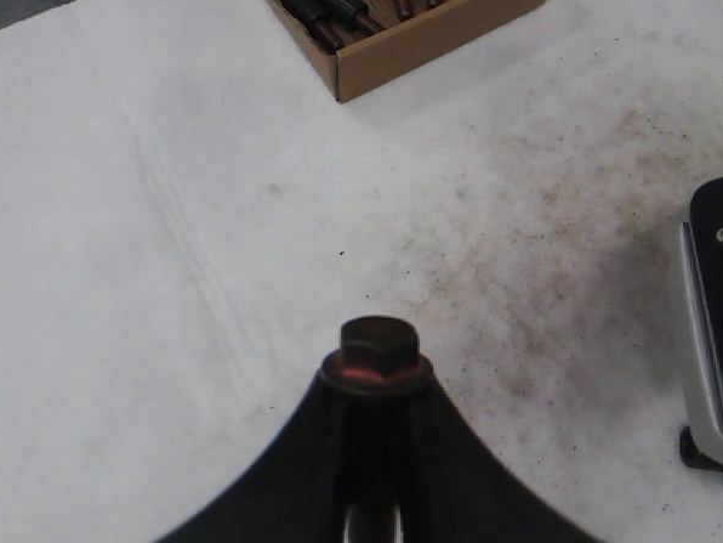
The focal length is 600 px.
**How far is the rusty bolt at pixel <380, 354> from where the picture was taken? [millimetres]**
Approximately 100 mm.

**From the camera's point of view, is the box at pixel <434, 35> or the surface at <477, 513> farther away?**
The box at pixel <434, 35>.

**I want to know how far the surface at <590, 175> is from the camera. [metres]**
Roughly 0.326 m from the viewpoint.

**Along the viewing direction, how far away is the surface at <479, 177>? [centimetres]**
It's 32.7 cm away.

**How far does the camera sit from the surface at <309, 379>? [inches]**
The surface at <309, 379> sits about 11.3 in away.

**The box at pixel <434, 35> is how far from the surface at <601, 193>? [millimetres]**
About 128 mm apart.

